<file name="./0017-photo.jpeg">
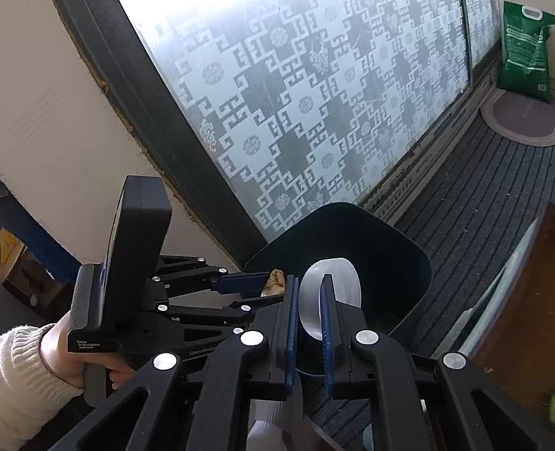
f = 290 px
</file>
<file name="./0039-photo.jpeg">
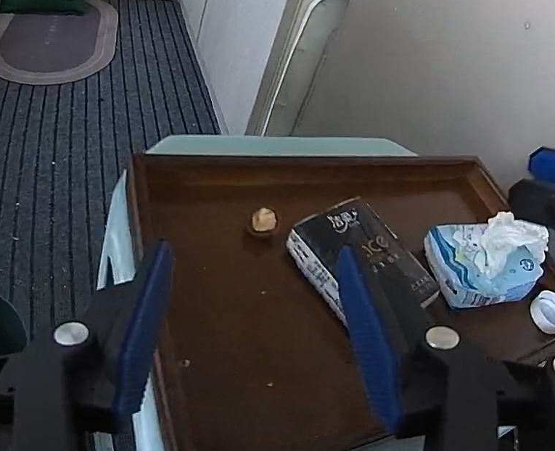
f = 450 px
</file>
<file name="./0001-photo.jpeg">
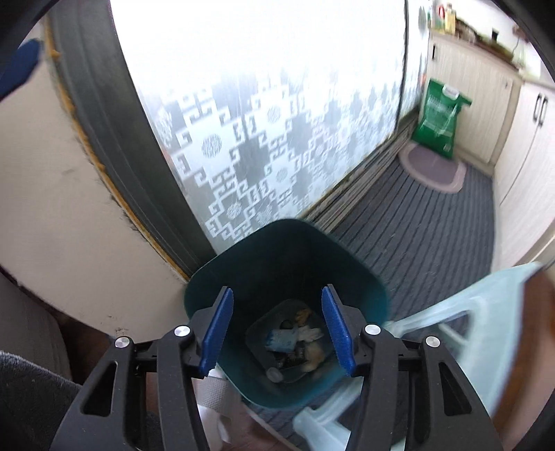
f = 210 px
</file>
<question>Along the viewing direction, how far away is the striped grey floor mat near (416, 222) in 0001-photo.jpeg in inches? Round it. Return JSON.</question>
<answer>{"answer_in": 25}</answer>
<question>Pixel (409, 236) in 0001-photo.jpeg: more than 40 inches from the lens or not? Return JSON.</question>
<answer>{"answer": false}</answer>
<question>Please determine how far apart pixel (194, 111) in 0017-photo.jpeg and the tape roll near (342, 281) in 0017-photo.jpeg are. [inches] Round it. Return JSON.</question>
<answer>{"answer_in": 11}</answer>
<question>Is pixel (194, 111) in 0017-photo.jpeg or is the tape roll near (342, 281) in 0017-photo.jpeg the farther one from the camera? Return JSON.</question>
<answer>{"answer": "pixel (194, 111) in 0017-photo.jpeg"}</answer>
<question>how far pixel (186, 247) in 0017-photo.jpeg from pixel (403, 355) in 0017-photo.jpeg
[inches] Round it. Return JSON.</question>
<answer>{"answer_in": 12}</answer>
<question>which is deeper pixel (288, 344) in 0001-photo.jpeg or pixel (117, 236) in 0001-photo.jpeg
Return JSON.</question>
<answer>{"answer": "pixel (288, 344) in 0001-photo.jpeg"}</answer>
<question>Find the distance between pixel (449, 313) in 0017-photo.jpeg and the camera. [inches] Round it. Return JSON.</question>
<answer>{"answer_in": 20}</answer>
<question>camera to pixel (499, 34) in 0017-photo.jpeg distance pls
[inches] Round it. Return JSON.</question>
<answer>{"answer_in": 34}</answer>
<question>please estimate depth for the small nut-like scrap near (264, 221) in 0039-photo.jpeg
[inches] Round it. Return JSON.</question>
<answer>{"answer_in": 10}</answer>
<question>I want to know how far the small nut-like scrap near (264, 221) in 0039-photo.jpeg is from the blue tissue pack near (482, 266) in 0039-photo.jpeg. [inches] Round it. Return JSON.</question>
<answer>{"answer_in": 6}</answer>
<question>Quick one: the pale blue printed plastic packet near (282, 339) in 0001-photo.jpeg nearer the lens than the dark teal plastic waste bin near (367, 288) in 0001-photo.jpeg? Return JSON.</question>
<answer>{"answer": false}</answer>
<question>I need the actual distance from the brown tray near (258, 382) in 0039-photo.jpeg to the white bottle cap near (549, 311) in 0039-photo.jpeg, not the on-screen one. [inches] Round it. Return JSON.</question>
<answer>{"answer_in": 8}</answer>
